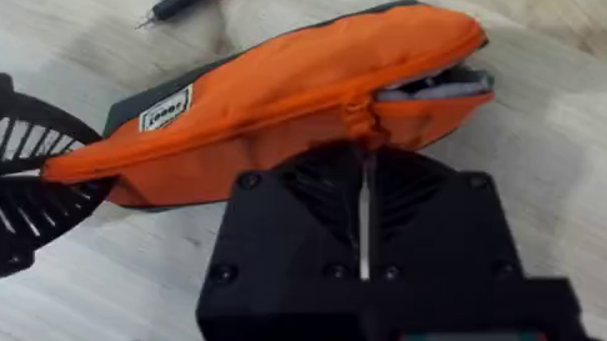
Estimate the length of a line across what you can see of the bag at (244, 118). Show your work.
True size ~ 19.4 cm
Endpoints: (42, 172), (460, 61)
Size in pixels = sqrt((460 - 42)**2 + (172 - 61)**2) = 432 px
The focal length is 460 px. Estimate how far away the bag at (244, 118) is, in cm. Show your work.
Depth = focal length * true size / size in pixels = 460 * 19.4 / 432 = 20.7 cm
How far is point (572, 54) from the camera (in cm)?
26.2
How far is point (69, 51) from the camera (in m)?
0.299
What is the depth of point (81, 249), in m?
0.312
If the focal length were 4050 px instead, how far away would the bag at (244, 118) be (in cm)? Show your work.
Depth = focal length * true size / size in pixels = 4050 * 19.4 / 432 = 181.9 cm
